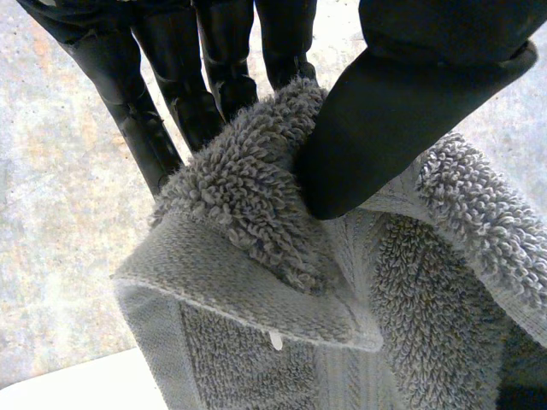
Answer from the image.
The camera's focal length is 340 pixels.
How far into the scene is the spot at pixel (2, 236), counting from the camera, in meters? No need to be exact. 0.60 m.
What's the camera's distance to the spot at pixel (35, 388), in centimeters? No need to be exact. 59 cm.
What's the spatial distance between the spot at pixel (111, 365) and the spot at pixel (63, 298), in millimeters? 155 mm.
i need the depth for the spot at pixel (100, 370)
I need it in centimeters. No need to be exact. 60 cm.
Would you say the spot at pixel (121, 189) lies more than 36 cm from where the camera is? Yes.
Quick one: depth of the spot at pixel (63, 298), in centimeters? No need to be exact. 63 cm.
